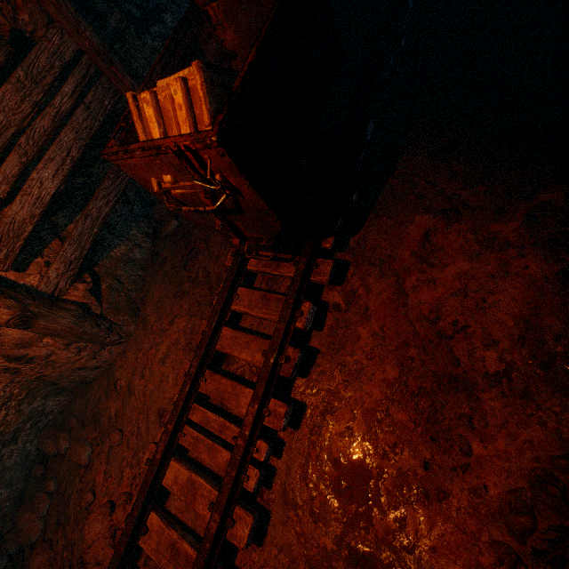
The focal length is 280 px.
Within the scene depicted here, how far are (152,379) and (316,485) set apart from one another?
6.66 feet

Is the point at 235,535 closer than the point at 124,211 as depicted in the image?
Yes

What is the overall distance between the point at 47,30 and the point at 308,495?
4.91m

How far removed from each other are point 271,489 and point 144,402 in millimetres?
1670

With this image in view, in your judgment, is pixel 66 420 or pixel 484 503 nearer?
pixel 484 503

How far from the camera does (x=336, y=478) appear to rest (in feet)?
6.59

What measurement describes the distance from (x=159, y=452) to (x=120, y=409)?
114 cm

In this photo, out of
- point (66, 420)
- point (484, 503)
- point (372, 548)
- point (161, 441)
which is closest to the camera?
point (484, 503)

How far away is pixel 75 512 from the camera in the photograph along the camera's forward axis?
280cm

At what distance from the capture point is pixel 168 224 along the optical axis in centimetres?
406

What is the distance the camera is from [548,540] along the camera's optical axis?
1.36 meters

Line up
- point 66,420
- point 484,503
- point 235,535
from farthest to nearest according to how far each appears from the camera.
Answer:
point 66,420 → point 235,535 → point 484,503

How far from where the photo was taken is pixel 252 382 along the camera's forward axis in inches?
103

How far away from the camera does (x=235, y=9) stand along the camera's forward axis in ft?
6.86

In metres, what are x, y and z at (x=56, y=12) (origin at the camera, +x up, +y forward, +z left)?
(2.45, 2.56, 2.05)

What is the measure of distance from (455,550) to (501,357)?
1.17 meters

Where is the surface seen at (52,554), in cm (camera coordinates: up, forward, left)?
(-257, 271, 222)

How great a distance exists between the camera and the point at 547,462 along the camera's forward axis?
156cm

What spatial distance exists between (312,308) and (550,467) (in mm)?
1691

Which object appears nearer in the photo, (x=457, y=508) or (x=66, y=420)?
(x=457, y=508)

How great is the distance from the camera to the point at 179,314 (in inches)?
133

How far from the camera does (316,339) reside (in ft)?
8.46

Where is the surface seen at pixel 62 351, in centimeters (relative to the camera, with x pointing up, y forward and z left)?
(-74, 314, 245)
